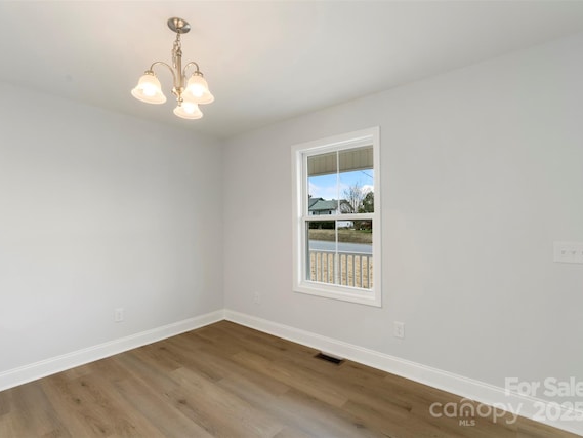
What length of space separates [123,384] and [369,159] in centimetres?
292

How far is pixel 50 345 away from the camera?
2.53m

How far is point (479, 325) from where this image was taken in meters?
2.20

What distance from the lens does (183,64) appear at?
6.91 feet

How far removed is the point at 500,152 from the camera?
2.13 m

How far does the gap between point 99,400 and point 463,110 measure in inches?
138

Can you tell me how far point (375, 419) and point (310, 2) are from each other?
2574 millimetres

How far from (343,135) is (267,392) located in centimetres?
235

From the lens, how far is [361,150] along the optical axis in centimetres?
294

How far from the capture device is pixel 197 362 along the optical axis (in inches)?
108

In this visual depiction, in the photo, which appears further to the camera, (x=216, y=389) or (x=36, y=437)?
(x=216, y=389)

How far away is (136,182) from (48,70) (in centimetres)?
123

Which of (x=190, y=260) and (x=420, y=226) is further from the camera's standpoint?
(x=190, y=260)

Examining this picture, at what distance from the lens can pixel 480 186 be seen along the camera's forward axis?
2.20 m

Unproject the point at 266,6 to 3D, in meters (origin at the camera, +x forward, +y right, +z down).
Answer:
(1.61, -0.14, -1.17)

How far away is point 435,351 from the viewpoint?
7.79 ft

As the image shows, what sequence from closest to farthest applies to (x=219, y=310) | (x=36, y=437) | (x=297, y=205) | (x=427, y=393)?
(x=36, y=437) < (x=427, y=393) < (x=297, y=205) < (x=219, y=310)

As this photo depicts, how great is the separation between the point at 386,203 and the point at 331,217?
2.12ft

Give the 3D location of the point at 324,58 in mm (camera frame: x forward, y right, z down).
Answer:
(2120, 233, -1152)

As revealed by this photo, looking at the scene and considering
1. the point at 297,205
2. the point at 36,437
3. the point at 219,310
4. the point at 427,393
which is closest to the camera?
the point at 36,437

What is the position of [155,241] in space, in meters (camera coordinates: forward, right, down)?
(3.31, -1.57, 0.26)

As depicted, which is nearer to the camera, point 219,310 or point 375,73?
point 375,73

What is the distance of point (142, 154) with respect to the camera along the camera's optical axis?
321cm
